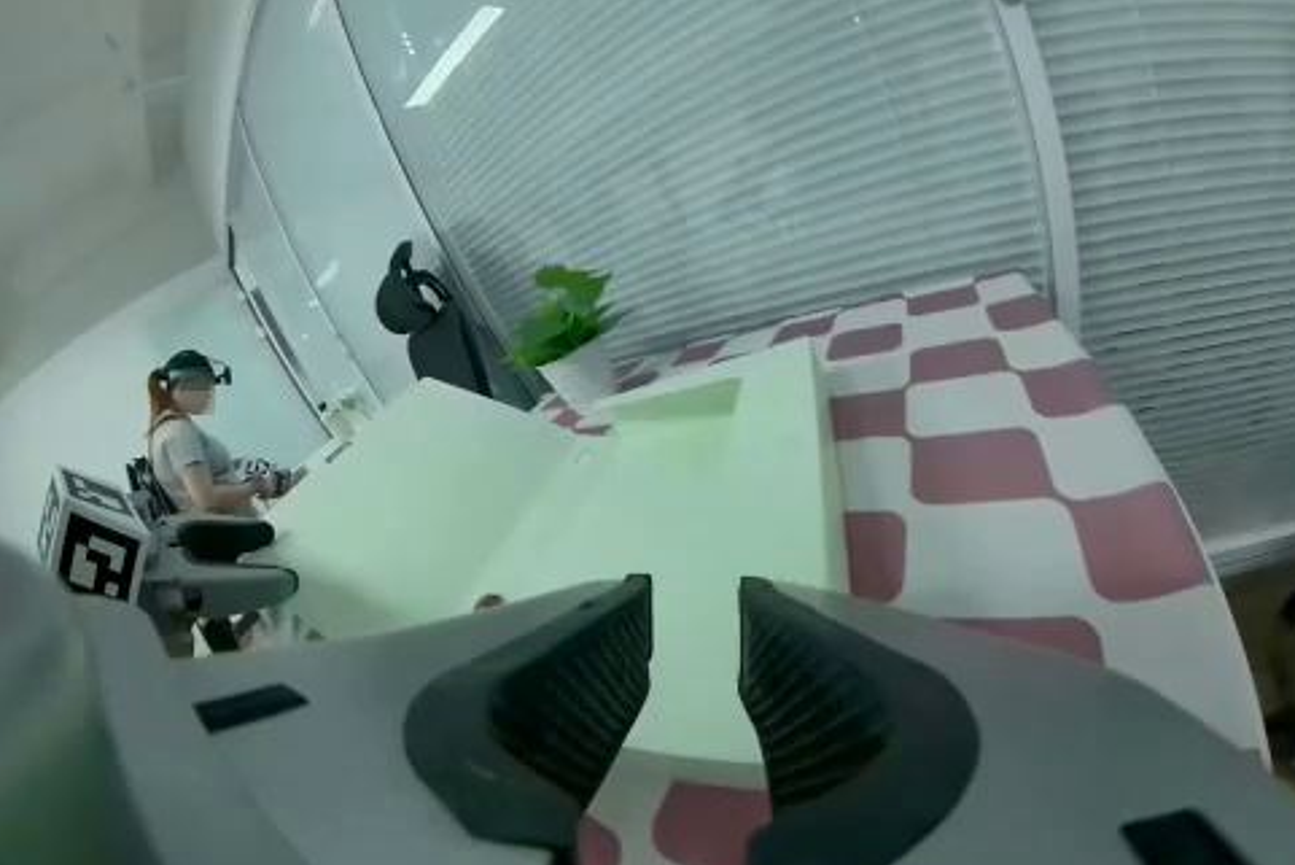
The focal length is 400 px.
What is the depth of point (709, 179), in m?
0.558
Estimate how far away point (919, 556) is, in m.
0.193
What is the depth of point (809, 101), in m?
0.451
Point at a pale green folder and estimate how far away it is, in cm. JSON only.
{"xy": [456, 499], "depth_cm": 35.3}
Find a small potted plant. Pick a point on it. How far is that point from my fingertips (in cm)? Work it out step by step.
Where the fingertips would meet: pixel (664, 566), depth ~ 10.7 cm
Small potted plant: pixel (564, 340), depth ~ 55.9 cm
Ahead = object depth - fingertip depth = 55.9 - 10.7 = 45.2 cm
Right of the fingertips ~ -17.1 cm
Down from the fingertips ~ -10.2 cm
Total distance = sqrt(ahead**2 + right**2 + down**2) = sqrt(45.2**2 + (-17.1)**2 + (-10.2)**2) = 49.4 cm
